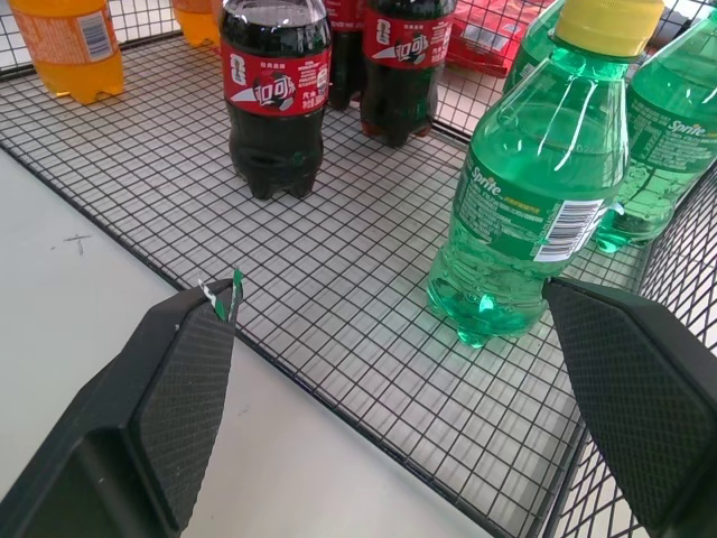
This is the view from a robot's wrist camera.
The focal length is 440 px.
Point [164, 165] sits 31.7 cm from the camera.
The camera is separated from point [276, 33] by 22.6 cm.
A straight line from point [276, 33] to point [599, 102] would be 15.8 cm long.
